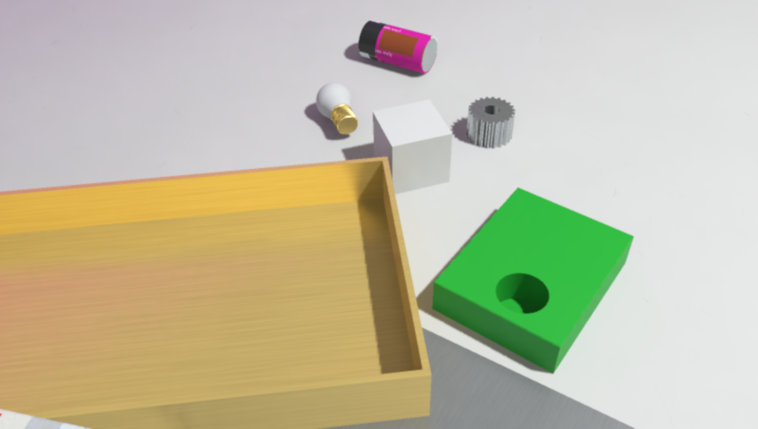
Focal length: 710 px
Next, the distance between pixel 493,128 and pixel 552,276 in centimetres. approx. 12.4 cm
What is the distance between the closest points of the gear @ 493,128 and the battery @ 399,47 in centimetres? approx. 6.1 cm
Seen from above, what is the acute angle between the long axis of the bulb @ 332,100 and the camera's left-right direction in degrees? approx. 70°
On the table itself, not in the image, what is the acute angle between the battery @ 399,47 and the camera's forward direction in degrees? approx. 59°
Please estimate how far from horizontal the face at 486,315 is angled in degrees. approx. 89°
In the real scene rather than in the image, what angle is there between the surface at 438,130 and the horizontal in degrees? approx. 0°
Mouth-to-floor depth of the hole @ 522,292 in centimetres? approx. 1.9 cm
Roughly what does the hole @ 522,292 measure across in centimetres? approx. 2.4 cm
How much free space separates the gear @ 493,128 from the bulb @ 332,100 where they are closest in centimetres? approx. 6.7 cm
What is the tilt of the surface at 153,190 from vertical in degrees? approx. 0°
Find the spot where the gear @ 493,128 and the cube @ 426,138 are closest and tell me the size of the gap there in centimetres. approx. 2.6 cm
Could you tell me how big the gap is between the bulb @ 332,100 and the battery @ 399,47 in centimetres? approx. 5.1 cm
